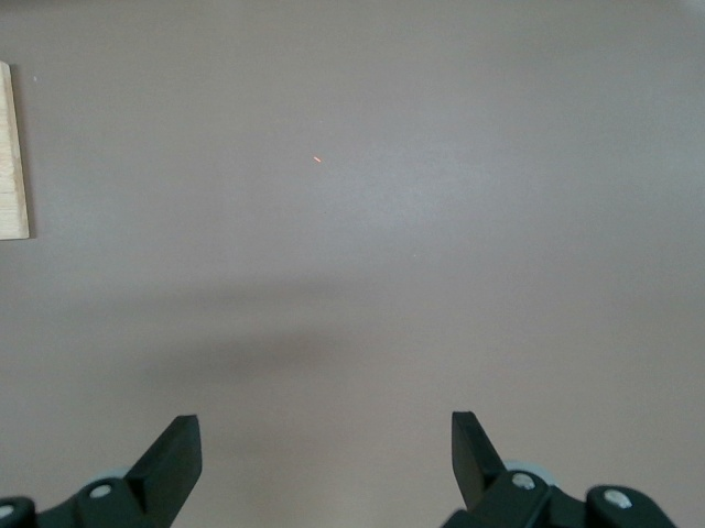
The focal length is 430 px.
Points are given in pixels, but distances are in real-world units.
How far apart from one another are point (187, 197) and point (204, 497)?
0.45 metres

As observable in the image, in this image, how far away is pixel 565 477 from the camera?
2.147 feet

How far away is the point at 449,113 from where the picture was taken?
1.979ft

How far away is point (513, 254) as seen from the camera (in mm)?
623

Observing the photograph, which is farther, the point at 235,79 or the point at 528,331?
the point at 528,331

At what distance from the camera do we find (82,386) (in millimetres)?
619

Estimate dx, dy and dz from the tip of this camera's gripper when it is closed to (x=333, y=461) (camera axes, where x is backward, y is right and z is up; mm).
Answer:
(-476, -22, -236)

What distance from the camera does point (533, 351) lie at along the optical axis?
0.64 metres

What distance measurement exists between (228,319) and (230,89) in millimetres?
325

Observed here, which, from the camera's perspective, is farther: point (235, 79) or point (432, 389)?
point (432, 389)

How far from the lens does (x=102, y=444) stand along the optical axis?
24.71 inches

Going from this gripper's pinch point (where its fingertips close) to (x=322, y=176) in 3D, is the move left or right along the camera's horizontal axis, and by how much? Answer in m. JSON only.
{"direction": "left", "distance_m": 0.036}

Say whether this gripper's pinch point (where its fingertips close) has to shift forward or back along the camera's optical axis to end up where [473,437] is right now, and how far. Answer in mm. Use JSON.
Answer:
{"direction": "back", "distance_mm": 36}

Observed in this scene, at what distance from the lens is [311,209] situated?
1.997ft

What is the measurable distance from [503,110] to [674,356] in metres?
0.46

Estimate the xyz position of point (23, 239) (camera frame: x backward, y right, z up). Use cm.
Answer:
(-59.9, -47.0, 3.8)

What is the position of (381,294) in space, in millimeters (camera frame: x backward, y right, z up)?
(-622, 39, -41)

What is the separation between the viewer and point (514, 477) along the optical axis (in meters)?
0.11

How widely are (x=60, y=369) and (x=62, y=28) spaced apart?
18.85 inches

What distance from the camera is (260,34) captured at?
586 mm

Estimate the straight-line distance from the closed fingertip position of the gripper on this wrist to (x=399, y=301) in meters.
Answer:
0.47

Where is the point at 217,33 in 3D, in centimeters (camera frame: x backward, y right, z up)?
(-58.4, -19.0, 32.2)

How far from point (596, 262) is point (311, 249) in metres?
0.42

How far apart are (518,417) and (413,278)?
268 mm
